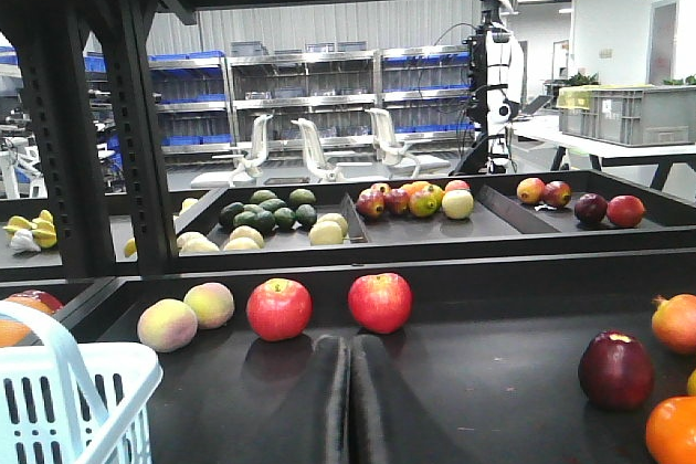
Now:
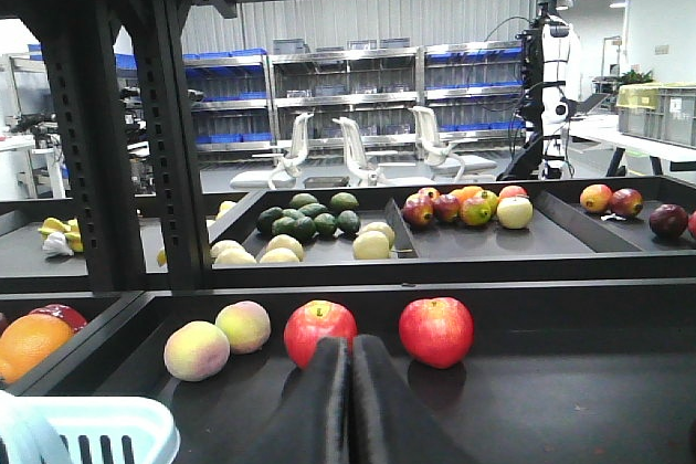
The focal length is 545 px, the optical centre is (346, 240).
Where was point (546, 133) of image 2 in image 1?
[491, 132]
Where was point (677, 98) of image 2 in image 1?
[608, 100]
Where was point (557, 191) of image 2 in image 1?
[496, 185]
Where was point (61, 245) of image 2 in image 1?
[28, 242]
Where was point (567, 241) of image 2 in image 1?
[502, 228]
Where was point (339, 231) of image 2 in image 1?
[298, 224]
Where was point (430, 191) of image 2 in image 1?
[382, 186]
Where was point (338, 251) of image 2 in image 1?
[296, 241]
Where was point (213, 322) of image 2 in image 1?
[182, 300]
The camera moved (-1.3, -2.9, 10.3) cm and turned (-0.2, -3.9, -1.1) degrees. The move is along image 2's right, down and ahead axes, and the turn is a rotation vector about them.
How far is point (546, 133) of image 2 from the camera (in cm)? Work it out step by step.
In image 1: (491, 132)
Lens distortion: small
Without the rotation = (491, 132) rotated by (0.2, 3.9, 1.1) degrees = (534, 131)
Shift in x = 534 - 546 = -12 px
Pixels from centre = 534 - 346 = 188 px
Depth = (focal length * move right - pixels from centre * move ahead) / shift = (545 * (-1.3) - 188 * 10.3) / (-12) = (-708.5 - 1936.4) / (-12) = -2644.9 / (-12) = 220.4 cm
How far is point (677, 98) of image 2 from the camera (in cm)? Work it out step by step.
In image 1: (608, 100)
Lens distortion: small
Without the rotation = (608, 100) rotated by (0.2, 3.9, 1.1) degrees = (658, 98)
Shift in x = 658 - 677 = -19 px
Pixels from centre = 658 - 346 = 312 px
Depth = (focal length * move right - pixels from centre * move ahead) / shift = (545 * (-1.3) - 312 * 10.3) / (-19) = (-708.5 - 3213.6) / (-19) = -3922.1 / (-19) = 206.4 cm
